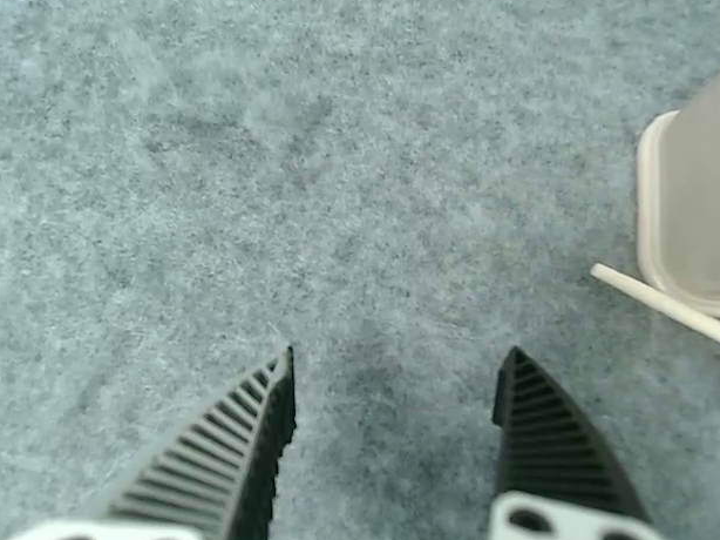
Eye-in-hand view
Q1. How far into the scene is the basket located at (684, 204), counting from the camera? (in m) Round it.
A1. Depth: 0.15 m.

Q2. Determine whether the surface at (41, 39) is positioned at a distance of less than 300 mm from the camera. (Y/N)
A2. Y

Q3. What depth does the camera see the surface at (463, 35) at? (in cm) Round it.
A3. Close to 17 cm.

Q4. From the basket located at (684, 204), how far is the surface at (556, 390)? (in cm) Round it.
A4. It's about 8 cm.

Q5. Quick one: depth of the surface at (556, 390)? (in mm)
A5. The camera is 105 mm from the surface at (556, 390).

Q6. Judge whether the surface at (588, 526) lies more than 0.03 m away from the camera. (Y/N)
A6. Y

